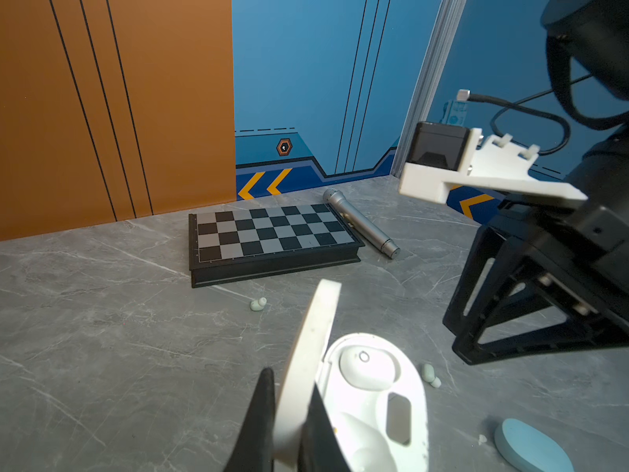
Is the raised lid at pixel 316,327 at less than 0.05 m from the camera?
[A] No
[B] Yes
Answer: [A] No
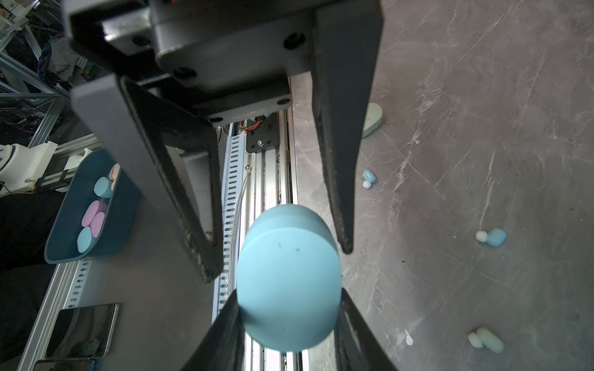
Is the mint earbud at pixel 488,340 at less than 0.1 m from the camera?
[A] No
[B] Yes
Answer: [A] No
